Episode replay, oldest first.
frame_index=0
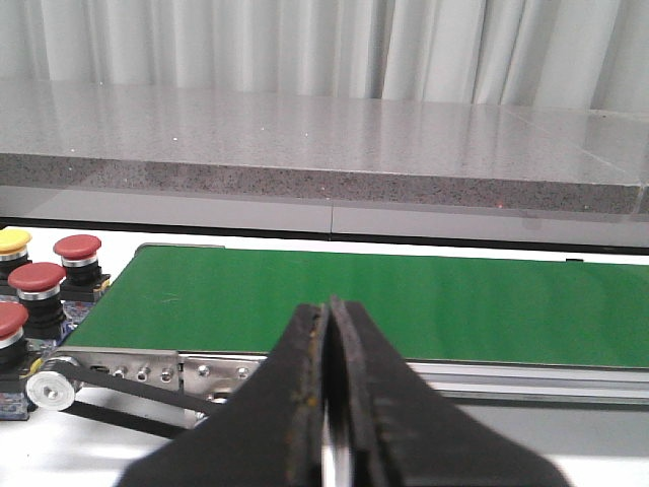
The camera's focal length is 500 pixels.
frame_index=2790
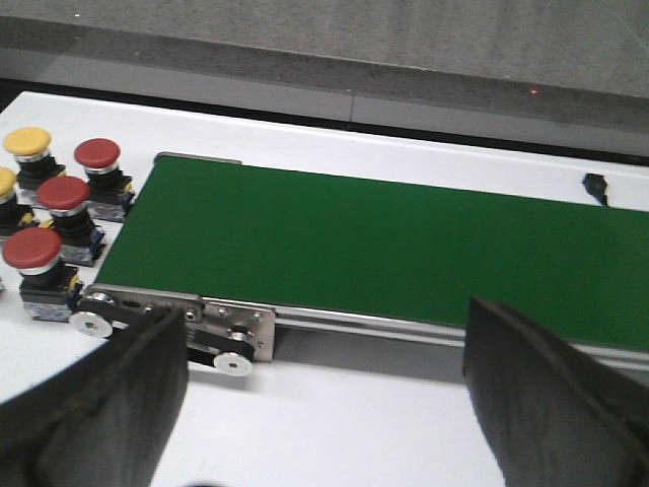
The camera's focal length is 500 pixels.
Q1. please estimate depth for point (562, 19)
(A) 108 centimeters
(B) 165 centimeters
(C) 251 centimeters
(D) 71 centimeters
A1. D

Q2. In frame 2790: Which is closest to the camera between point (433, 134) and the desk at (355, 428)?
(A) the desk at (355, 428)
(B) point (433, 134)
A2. A

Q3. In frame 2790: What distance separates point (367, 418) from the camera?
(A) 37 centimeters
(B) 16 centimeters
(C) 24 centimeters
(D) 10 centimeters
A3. A

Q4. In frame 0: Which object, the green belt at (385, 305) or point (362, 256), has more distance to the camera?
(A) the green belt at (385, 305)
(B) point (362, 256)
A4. B

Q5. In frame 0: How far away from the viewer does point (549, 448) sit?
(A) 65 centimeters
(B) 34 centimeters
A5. B

